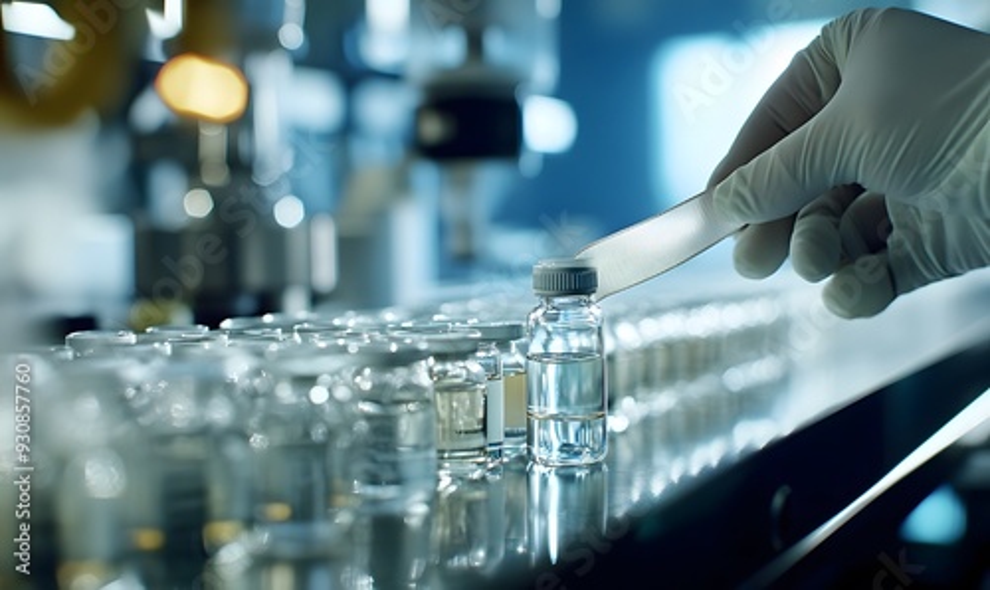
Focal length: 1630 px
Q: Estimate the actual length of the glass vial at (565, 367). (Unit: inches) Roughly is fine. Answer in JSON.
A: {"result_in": 2}
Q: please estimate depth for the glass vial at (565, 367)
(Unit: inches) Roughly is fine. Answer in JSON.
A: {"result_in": 17}
